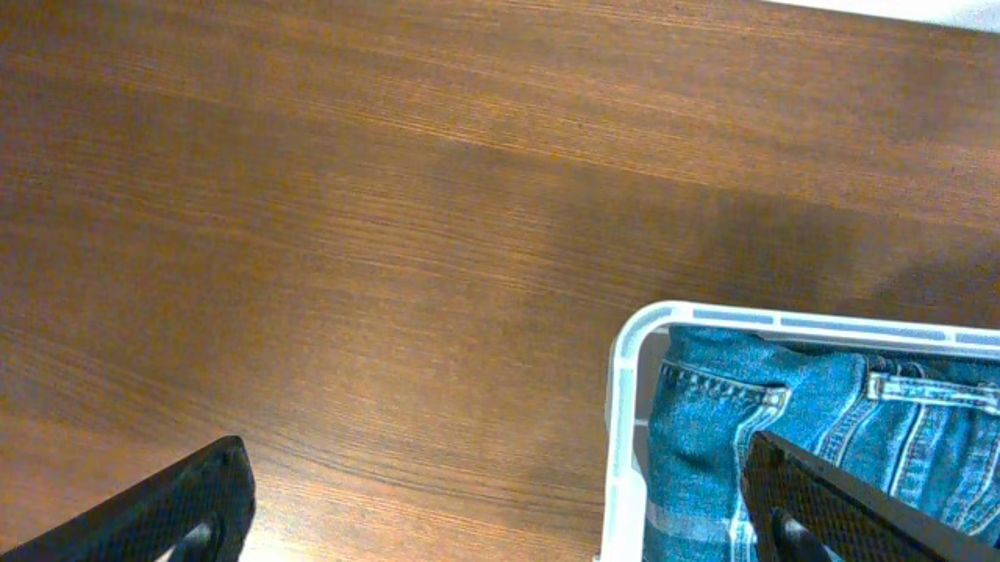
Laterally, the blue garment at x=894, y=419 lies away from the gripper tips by 206 millimetres right.
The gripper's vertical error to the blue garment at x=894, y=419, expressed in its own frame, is 107 millimetres down.
